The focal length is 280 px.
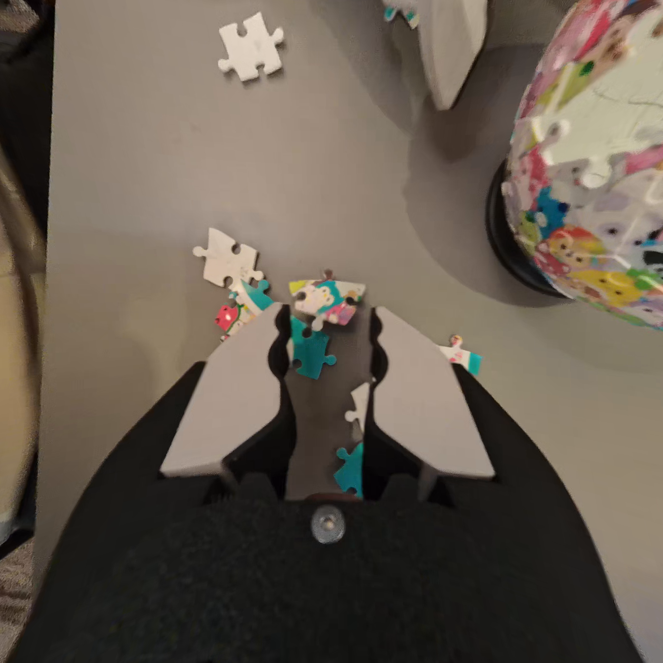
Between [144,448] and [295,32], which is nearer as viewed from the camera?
[144,448]

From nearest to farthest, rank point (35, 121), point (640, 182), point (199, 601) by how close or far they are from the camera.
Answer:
1. point (199, 601)
2. point (640, 182)
3. point (35, 121)

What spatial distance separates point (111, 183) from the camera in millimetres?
157

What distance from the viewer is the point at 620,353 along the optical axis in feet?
0.490

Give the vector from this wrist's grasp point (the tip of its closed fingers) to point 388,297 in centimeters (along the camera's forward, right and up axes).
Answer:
(1.1, 3.2, 0.8)

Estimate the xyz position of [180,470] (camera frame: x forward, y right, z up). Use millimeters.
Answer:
(61, -33, -30)

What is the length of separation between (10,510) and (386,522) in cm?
35.3

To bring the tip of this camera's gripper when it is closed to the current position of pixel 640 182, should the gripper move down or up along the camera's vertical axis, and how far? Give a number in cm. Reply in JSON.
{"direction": "up", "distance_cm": 2.4}

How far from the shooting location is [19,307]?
0.219m

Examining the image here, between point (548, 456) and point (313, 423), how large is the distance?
130 millimetres

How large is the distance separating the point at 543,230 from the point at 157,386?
0.194 metres

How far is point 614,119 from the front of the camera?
0.066m

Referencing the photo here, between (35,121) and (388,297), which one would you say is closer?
(388,297)

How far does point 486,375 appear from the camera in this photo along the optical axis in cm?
15.3

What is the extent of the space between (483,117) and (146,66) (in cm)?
18.7

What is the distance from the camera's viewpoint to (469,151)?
0.150 m

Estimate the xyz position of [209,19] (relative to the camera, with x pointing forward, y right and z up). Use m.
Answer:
(0.152, -0.067, 0.171)

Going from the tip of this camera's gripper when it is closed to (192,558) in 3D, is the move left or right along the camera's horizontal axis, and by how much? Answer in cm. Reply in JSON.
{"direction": "left", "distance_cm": 2.2}

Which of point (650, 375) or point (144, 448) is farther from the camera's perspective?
point (650, 375)

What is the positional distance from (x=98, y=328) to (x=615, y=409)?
11.44 inches

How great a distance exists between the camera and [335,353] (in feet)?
0.510

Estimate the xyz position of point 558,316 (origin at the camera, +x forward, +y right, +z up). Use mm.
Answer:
(150, 123, 8)

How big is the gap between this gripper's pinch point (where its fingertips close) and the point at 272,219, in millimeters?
63

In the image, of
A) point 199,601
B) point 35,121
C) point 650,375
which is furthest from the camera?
point 35,121

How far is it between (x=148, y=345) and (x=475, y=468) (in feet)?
0.555

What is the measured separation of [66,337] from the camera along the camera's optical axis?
161mm

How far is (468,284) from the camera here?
0.152 m
